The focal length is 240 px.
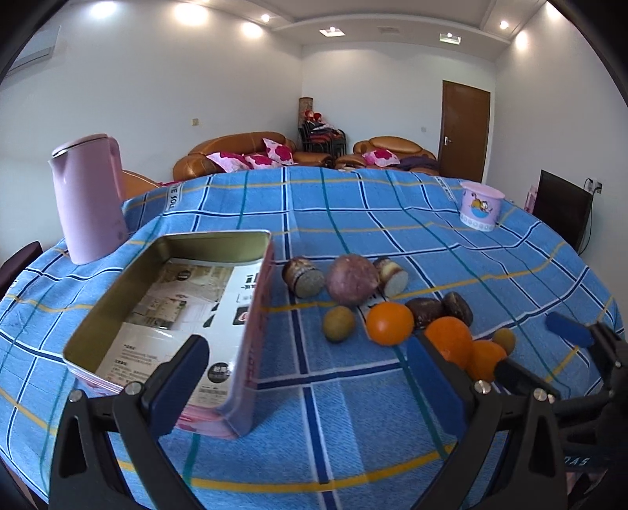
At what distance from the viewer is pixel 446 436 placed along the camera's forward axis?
11.1cm

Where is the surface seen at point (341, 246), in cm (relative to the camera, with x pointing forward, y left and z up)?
(32.0, -4.6, 2.9)

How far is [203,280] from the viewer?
25.5 centimetres

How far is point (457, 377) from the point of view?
69mm

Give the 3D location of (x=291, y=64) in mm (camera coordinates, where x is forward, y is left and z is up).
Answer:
(3133, 280, 3662)

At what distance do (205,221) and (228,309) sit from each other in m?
0.230

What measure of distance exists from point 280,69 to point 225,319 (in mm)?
4374

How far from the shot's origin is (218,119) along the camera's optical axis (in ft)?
7.973

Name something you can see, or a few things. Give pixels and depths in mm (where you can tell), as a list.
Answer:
- small pink bucket (481,206): 369 mm
- kiwi (338,323): 182 mm
- desk (393,219): 402 mm
- pink kettle (88,200)
- open pink tin (251,313): 156 mm

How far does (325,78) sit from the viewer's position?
133.58 inches

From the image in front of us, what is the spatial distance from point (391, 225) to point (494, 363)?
29.3 centimetres

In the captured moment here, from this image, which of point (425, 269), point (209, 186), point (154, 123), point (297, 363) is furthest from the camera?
point (154, 123)

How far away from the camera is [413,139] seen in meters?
3.403

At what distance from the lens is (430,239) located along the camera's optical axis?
1.107ft

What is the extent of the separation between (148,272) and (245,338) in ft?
0.596

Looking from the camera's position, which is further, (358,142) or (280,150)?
(358,142)

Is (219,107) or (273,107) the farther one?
(273,107)

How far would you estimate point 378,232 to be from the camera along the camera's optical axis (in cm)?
36.1
